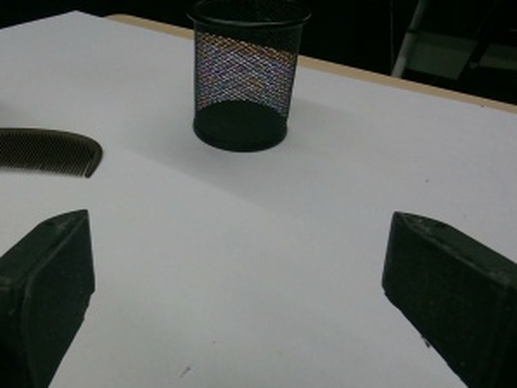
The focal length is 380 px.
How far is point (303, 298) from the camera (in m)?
0.20
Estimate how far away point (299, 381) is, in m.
0.17
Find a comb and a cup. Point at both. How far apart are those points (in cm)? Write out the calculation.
Comb: pixel (30, 151), depth ~ 29.2 cm
Cup: pixel (241, 78), depth ~ 26.8 cm
Gap across the image ~ 16.9 cm
Depth gap = 29.2 - 26.8 = 2.4 cm
Straight-line distance = sqrt(gap across the image**2 + depth gap**2) = sqrt(16.9**2 + 2.4**2) = 17.1 cm
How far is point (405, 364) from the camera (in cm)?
17.6
